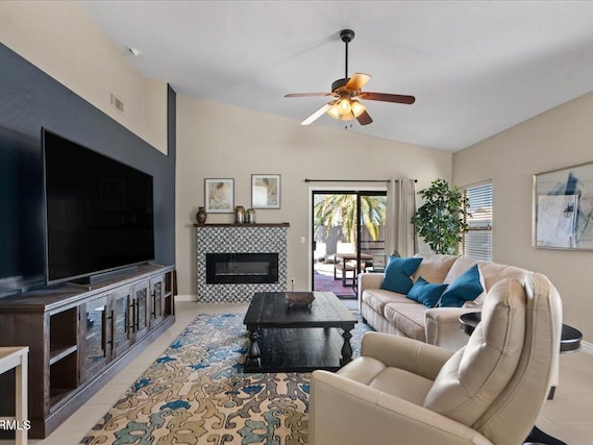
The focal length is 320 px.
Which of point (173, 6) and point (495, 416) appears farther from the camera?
point (173, 6)

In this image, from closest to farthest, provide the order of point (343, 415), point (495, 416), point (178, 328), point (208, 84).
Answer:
1. point (495, 416)
2. point (343, 415)
3. point (178, 328)
4. point (208, 84)

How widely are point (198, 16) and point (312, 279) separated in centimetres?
435

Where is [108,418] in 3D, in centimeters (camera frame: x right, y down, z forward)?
(-128, 133, 212)

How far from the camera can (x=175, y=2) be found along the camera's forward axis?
3.00 meters

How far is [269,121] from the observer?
5.83 metres

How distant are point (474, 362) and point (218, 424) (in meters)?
1.69

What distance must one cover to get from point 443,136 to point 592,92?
208 centimetres

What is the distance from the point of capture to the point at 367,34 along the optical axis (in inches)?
120

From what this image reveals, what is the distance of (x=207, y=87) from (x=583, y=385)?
18.7 ft

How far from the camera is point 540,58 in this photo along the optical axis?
294 centimetres

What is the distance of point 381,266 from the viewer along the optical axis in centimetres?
602

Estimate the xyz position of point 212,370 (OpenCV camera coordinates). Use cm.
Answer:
(-77, 134, 284)

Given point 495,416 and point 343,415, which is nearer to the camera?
point 495,416

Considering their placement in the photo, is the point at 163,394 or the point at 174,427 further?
the point at 163,394

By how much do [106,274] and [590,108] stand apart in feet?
16.7

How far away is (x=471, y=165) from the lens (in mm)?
5465

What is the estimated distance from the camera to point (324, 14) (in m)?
2.86

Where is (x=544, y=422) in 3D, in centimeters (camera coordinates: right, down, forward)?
(162, 131, 210)

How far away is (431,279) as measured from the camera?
377 cm

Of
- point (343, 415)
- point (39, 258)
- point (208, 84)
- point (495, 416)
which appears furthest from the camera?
point (208, 84)

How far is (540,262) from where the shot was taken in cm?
390

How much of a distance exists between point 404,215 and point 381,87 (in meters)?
2.56
